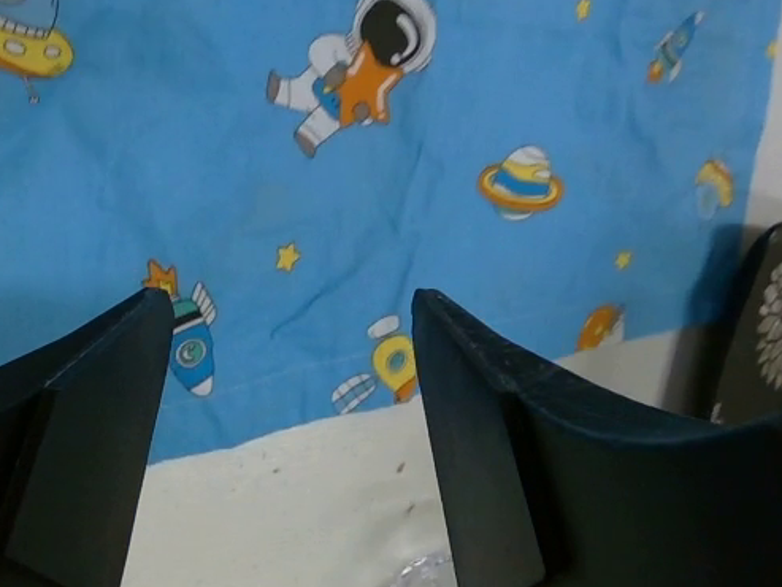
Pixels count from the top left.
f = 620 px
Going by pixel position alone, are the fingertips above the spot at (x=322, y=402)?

yes

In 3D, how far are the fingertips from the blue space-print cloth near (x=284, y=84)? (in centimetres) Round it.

approximately 10 cm

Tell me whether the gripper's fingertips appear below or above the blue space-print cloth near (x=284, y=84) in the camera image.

below

